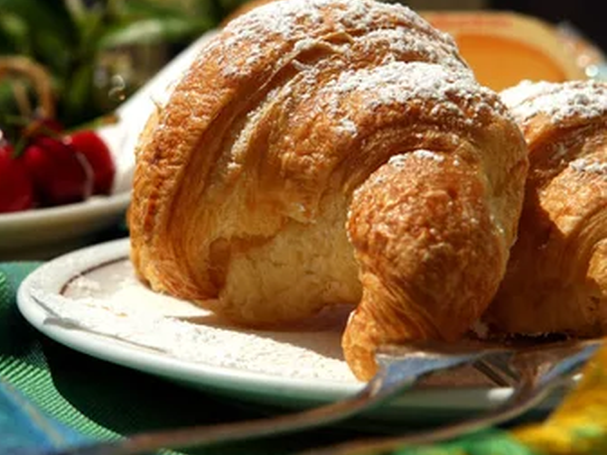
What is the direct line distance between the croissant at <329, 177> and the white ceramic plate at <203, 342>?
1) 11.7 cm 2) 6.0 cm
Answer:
2)
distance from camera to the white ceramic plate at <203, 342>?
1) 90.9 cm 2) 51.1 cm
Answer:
2)
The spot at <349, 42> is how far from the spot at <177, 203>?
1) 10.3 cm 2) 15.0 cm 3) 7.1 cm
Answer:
3)
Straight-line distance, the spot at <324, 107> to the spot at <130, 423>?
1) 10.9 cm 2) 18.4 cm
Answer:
1)
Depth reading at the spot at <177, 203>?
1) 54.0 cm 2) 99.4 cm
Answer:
1)
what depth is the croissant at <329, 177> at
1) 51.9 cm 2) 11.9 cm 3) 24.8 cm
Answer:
1)
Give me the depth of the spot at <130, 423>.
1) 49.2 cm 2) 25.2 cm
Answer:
1)
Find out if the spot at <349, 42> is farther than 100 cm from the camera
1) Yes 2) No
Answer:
2)
